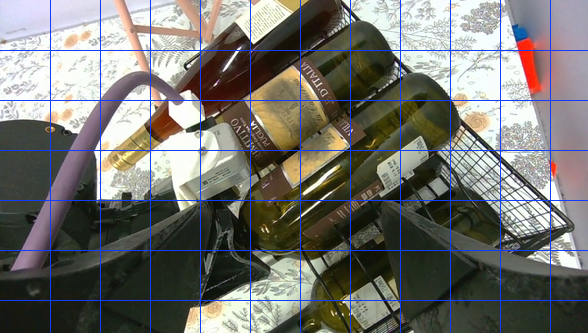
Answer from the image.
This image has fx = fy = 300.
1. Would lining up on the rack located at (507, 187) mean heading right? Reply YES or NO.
YES.
